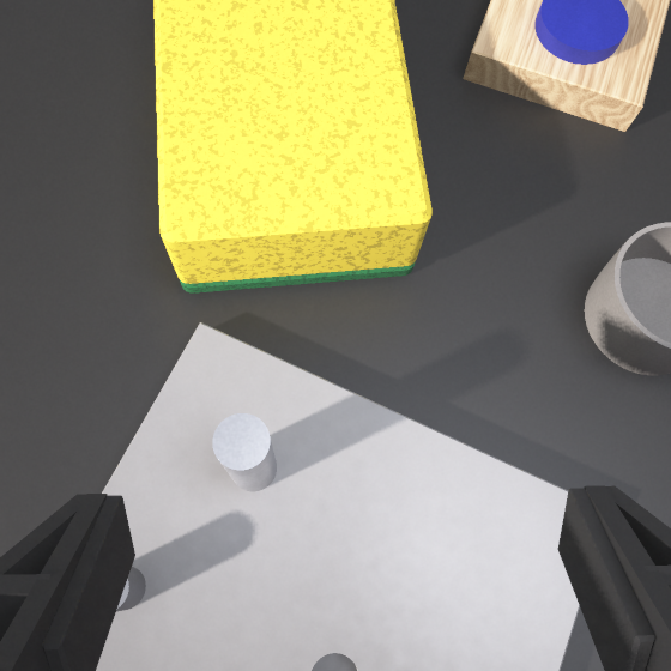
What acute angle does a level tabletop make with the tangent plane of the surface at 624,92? 2 degrees
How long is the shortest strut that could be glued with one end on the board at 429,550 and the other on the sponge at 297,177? 12 millimetres
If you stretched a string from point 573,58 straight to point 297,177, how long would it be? 111 millimetres
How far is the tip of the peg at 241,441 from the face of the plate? 38 millimetres
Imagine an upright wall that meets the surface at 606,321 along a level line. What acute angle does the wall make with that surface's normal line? 87 degrees
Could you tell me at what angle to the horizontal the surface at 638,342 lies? 89 degrees
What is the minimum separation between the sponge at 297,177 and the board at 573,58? 28 millimetres
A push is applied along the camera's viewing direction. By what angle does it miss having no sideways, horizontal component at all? 20 degrees
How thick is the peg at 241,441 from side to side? 12 millimetres
